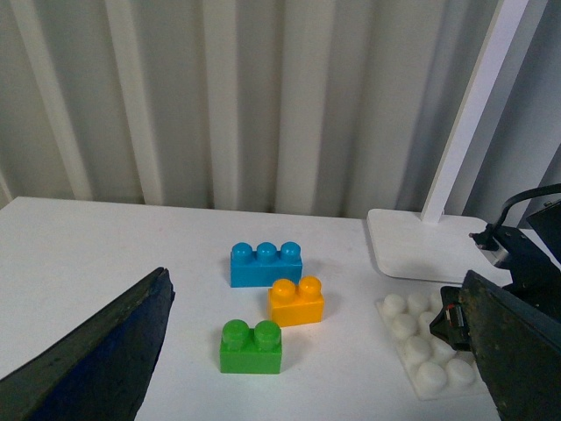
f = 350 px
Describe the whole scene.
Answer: Several toy bricks with rounded studs are spread out on a white tabletop, with a flat white tray-like object towards the back right. Black gripper parts reach in from the left and right edges. Behind the table are plain grey panels and a white post.
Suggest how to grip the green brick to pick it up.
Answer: Squeeze its opposite flat sides.
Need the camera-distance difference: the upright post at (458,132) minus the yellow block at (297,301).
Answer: Approx. 95 mm.
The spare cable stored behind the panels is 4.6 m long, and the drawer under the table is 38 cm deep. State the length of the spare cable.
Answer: 4.6 m
